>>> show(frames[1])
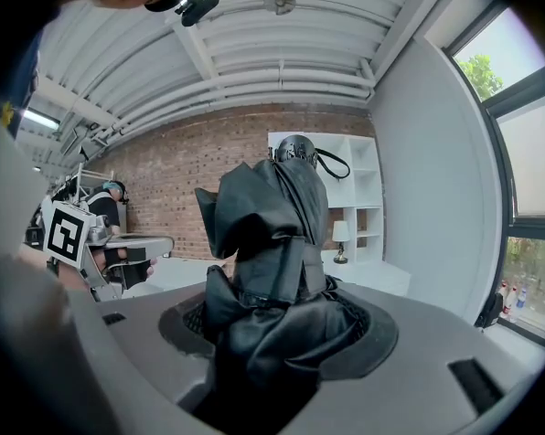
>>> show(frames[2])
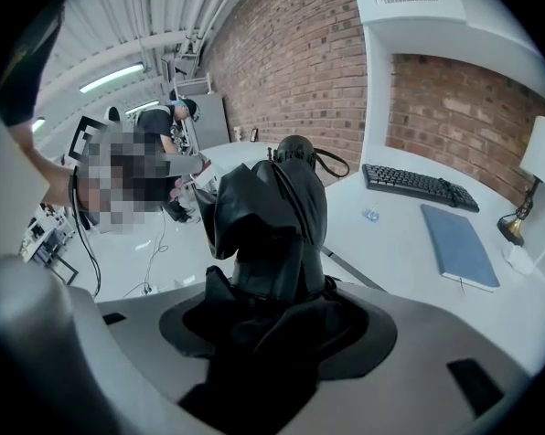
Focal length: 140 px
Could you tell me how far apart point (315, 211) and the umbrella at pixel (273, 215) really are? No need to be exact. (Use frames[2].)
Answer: 3 cm
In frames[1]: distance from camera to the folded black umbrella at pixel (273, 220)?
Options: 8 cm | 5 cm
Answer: 8 cm
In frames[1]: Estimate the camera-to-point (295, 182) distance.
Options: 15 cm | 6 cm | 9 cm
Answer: 9 cm
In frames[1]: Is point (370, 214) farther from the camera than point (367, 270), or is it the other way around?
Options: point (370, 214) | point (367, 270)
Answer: point (370, 214)
